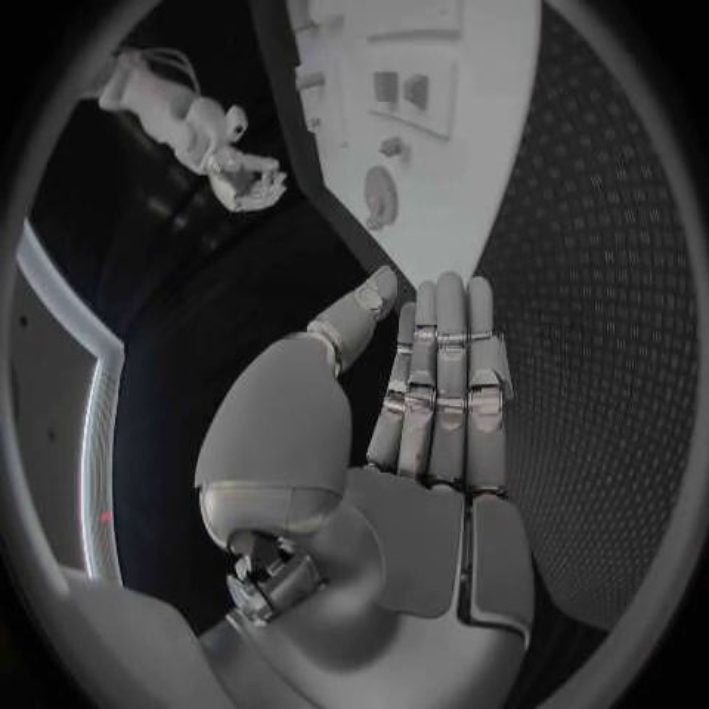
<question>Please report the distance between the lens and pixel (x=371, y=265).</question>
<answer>roughly 383 millimeters</answer>
